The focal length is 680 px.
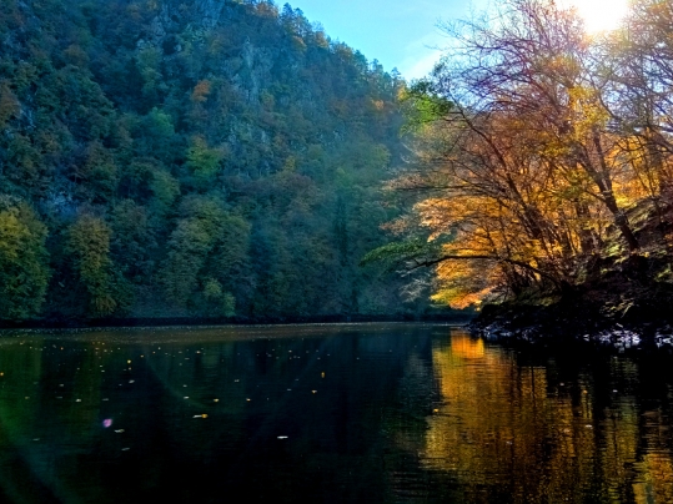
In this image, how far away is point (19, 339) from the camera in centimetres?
3161

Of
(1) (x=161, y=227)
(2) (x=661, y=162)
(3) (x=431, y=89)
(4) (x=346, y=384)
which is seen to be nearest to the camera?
(4) (x=346, y=384)

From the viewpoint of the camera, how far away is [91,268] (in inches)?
2545

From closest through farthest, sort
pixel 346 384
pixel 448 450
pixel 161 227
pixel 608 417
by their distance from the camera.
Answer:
pixel 448 450 < pixel 608 417 < pixel 346 384 < pixel 161 227

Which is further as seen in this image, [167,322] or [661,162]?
[167,322]

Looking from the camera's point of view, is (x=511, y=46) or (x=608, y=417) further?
(x=511, y=46)

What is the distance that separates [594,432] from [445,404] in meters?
2.66

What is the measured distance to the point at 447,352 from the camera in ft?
67.5

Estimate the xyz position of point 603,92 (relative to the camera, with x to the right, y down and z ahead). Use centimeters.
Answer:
(656, -391, 1662)

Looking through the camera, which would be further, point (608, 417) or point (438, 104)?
point (438, 104)

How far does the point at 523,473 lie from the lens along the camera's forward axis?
5.94 meters

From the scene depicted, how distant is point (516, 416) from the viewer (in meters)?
8.72

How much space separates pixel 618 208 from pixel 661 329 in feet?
12.3

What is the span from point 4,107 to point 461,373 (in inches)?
2699

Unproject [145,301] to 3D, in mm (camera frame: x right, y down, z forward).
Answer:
(-19328, 4996, 69829)

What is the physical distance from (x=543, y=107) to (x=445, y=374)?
10631 mm

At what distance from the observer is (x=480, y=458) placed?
21.4 ft

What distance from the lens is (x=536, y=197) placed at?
2234 centimetres

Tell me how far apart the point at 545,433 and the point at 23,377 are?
1093cm

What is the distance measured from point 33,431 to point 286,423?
9.84 feet

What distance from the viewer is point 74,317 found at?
6216 centimetres

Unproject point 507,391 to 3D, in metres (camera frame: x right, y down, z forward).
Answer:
(2.79, 2.27, 11.08)

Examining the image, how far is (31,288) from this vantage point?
57873 mm
